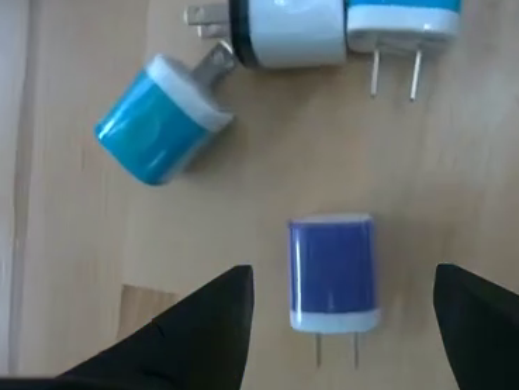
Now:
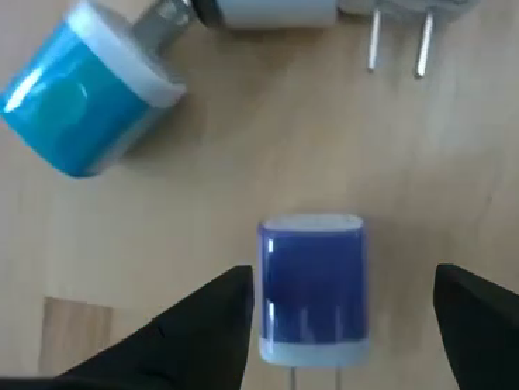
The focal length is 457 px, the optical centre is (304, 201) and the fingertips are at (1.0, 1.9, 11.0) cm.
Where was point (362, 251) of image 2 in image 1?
[370, 239]
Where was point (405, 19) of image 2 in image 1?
[404, 54]
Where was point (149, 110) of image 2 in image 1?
[205, 133]
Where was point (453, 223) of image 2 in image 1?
[452, 220]
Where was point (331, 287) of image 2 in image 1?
[345, 269]
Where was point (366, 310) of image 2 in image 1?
[376, 287]
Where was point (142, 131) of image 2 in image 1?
[200, 149]
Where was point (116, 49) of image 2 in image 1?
[180, 89]
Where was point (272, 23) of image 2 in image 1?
[295, 64]
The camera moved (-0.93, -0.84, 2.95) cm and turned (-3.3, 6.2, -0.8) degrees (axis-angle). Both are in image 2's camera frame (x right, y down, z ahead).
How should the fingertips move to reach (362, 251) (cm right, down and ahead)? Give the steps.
Same point in image 1: (370, 239)
Lens distortion: small
Corrected for the turn = (370, 239) rotated by (3.3, -6.2, 0.8) degrees = (320, 213)
Disparity in x = 320 - 362 = -42 px
Pixels from centre = 320 - 304 = 16 px
Depth = (focal length * move right - pixels from centre * move ahead) / disparity = (457 * (-0.93) - 16 * 2.95) / (-42) = (-425.01 - 47.2) / (-42) = -472.21 / (-42) = 11.2 cm
Right of the camera = (x - centre x) * depth / focal length = (362 - 304) * 11.2 / 457 = 1.4 cm
Down from the camera = (y - centre y) * depth / focal length = (251 - 201) * 11.2 / 457 = 1.2 cm
Offset = (right, down, depth) - fingertips = (1.4, 1.2, 11.2) - (1.0, 1.9, 11.0) = (0.4, -0.7, 0.2) cm
Is that point where the fingertips would close? yes
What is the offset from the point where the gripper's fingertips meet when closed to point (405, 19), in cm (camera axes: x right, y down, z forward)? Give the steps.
Same point in image 1: (404, 54)
Lens distortion: small
Corrected for the turn = (404, 54) rotated by (3.3, -6.2, 0.8) degrees = (357, 28)
Disparity in x = 357 - 405 = -48 px
Pixels from centre = 357 - 304 = 53 px
Depth = (focal length * move right - pixels from centre * move ahead) / disparity = (457 * (-0.93) - 53 * 2.95) / (-48) = (-425.01 - 156.35) / (-48) = -581.36 / (-48) = 12.1 cm
Right of the camera = (x - centre x) * depth / focal length = (405 - 304) * 12.1 / 457 = 2.7 cm
Down from the camera = (y - centre y) * depth / focal length = (19 - 201) * 12.1 / 457 = -4.8 cm
Offset = (right, down, depth) - fingertips = (2.7, -4.8, 12.1) - (1.0, 1.9, 11.0) = (1.7, -6.7, 1.1) cm
Is that point where the fingertips would close? no
